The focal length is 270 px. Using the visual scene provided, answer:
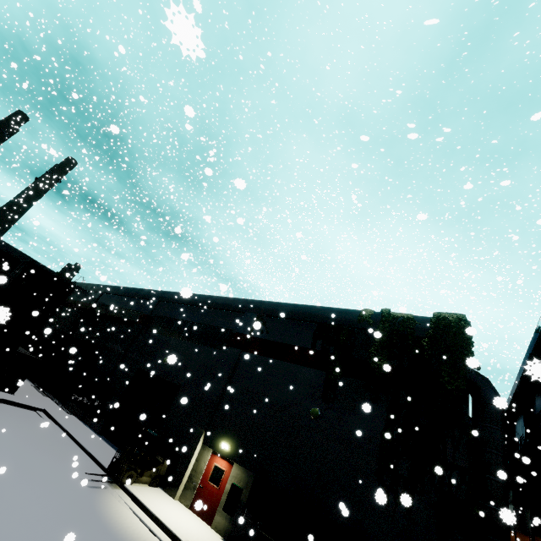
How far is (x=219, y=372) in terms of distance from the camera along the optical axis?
15891 mm

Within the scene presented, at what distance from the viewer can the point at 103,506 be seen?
32.8 ft

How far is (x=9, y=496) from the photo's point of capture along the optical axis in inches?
324

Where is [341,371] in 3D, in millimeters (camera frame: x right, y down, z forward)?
(3311, 4738, 12688)

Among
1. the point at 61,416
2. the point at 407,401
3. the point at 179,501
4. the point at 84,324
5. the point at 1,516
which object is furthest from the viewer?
the point at 84,324

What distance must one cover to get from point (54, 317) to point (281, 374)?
3243 centimetres

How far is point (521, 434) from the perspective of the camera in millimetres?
26969

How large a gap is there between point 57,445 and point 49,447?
705 millimetres

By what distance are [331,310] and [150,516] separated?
11.7 m

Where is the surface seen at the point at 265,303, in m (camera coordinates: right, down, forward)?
(-0.30, 2.11, 17.52)

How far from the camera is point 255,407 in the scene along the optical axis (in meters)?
13.7

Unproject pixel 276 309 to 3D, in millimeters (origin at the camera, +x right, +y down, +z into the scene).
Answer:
(392, 2432, 16734)

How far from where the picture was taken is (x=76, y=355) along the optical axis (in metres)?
25.6

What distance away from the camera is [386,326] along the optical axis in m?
12.8

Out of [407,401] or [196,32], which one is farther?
[407,401]

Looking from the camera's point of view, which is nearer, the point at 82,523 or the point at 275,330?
the point at 82,523

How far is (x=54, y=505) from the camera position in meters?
8.78

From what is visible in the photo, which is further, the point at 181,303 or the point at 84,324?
the point at 84,324

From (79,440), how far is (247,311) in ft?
37.7

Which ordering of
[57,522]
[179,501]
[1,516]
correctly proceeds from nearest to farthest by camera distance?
1. [1,516]
2. [57,522]
3. [179,501]

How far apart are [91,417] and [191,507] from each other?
35.5 feet

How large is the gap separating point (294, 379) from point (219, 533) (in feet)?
22.2

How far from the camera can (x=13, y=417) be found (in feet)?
48.9
